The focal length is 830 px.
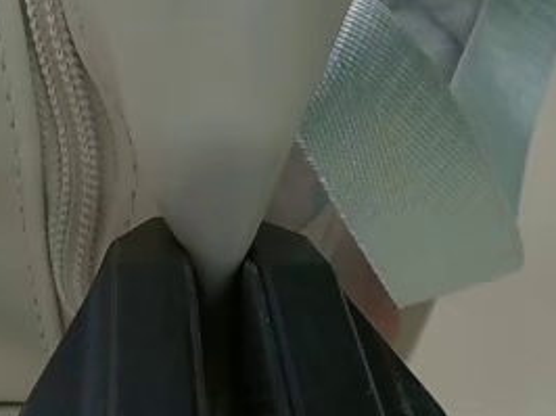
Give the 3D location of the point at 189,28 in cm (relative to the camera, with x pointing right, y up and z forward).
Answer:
(-1.0, 2.0, 9.0)

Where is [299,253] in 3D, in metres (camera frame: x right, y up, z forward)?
(0.002, -0.004, 0.082)

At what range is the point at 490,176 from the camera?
125 mm

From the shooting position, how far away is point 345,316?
7.4 centimetres

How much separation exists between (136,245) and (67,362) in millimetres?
17

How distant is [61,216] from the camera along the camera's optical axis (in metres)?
0.104

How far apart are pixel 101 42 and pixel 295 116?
0.026 metres

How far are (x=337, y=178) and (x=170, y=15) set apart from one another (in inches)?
1.33

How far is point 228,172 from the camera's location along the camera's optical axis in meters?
0.082

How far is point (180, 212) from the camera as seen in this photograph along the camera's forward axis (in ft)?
0.274

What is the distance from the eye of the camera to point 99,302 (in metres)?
0.070

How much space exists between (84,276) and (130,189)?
0.016 m

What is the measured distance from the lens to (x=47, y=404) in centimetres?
6.3

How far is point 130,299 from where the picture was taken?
71mm

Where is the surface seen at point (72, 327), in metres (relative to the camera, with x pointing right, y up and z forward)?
(-0.018, -0.010, 0.070)

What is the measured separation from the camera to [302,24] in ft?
0.298
